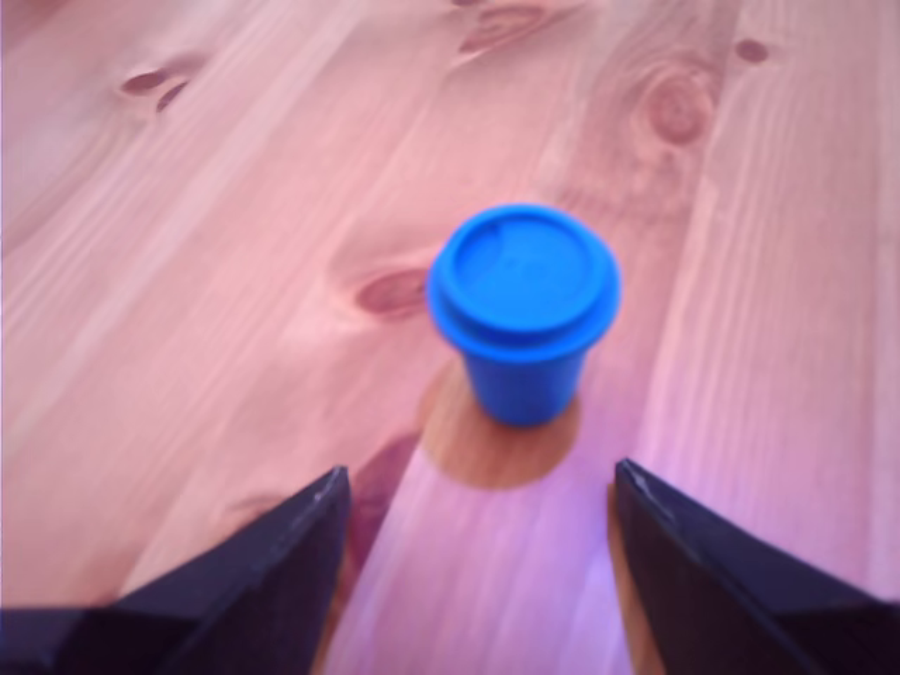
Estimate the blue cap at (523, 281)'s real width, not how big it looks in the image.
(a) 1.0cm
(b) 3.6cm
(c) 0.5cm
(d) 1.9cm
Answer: (b)
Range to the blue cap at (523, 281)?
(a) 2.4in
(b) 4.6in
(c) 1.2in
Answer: (b)
